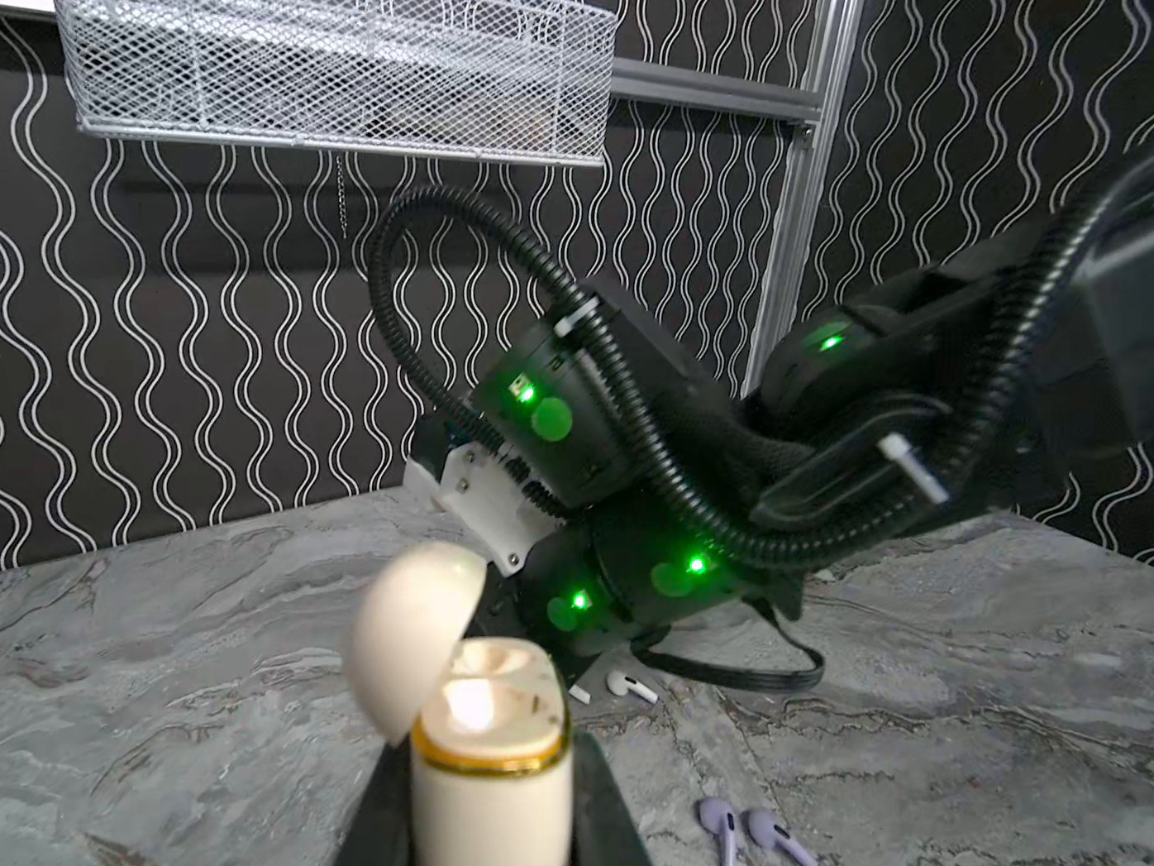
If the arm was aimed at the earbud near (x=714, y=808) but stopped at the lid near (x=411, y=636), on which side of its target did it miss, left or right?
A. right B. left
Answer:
B.
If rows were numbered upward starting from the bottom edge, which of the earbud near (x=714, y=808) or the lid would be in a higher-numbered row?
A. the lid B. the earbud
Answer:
A.
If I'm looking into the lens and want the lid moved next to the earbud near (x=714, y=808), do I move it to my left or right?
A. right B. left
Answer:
B.
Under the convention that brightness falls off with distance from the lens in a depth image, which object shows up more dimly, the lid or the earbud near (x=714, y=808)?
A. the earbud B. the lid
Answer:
A.
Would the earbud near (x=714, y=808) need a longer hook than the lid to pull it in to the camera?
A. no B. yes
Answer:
B.
